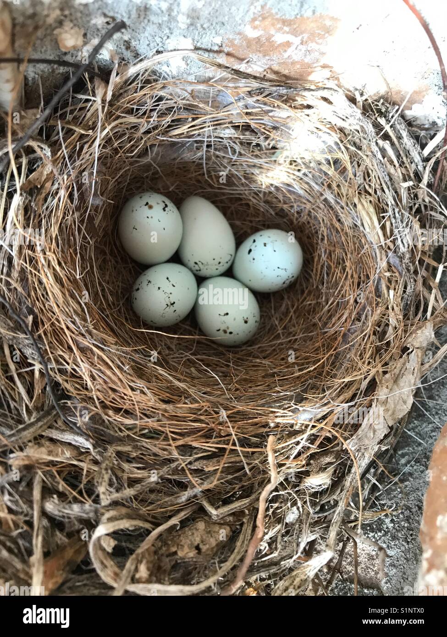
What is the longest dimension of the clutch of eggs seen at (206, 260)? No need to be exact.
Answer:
about 4 cm
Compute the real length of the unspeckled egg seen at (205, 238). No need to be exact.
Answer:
about 2 cm
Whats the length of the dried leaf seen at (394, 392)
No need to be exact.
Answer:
about 3 cm
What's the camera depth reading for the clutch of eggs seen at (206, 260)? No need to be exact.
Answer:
about 14 cm
